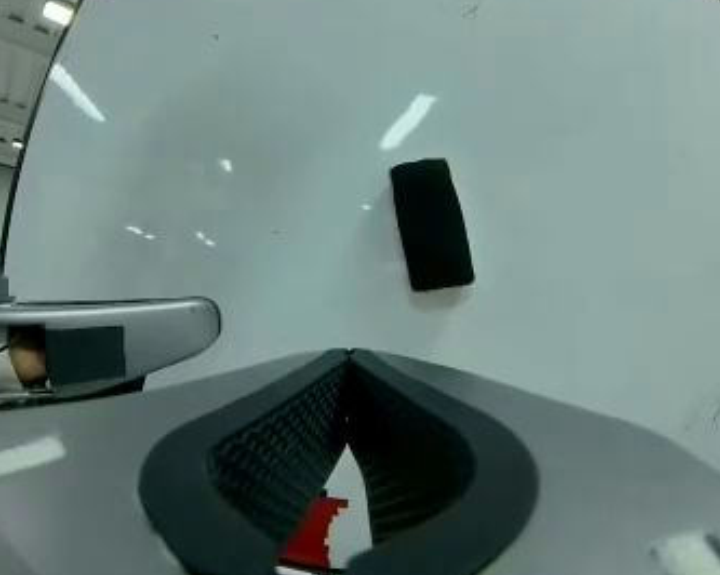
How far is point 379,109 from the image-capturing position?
0.279 m

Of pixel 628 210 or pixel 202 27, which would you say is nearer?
pixel 628 210

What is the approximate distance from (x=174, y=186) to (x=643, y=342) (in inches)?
19.56

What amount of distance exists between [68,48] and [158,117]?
0.328 metres

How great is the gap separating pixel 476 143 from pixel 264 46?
260mm

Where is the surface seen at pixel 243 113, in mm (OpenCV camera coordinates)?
(-126, -180, 300)

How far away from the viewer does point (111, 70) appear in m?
0.329

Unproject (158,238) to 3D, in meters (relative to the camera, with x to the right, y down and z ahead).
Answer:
(-0.220, -0.045, 0.323)

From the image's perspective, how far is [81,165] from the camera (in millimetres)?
340

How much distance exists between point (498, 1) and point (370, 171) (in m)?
0.247

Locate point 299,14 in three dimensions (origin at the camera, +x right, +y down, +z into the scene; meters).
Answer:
(-0.071, -0.307, 0.285)

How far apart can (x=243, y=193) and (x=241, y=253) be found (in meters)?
0.061

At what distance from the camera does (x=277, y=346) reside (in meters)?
0.306

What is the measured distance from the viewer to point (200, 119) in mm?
309

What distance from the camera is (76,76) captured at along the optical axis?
1.119 ft

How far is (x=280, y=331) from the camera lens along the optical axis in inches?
12.05

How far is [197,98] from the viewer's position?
30.8cm

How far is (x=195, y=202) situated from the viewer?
12.33 inches

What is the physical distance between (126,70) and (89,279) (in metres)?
0.288
